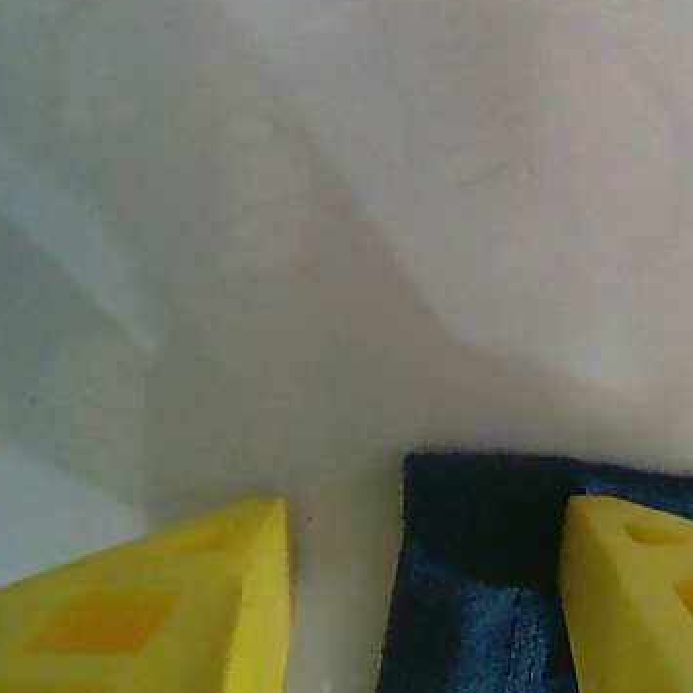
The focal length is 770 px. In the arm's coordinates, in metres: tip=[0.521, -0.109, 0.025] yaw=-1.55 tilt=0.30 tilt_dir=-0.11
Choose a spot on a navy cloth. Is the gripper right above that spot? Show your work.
Navy cloth: pixel (477, 647)
Spot straight below the gripper: (427, 536)
Gap right in the image ≈ 0.006 m
Gap up in the image ≈ -0.015 m
Image right, in the arm's axes = (cos(yaw), sin(yaw)) = (cos(-1.55), sin(-1.55)) = (0.021, -1.000)
Image up, in the arm's axes = (-sin(yaw), cos(yaw)) = (1.000, 0.021)
Move = gap right × image right + gap up × image up = 0.006 × (0.021, -1.000) + (-0.015) × (1.000, 0.021) = (-0.015, -0.006) m
Target = tip + move = (0.521, -0.109) + (-0.015, -0.006) = (0.506, -0.115) m
Length of the move = √((-0.015)² + (-0.006)²) = 0.016 m
Lined up (within 0.02 m)? 0.016 < 0.02, so yes
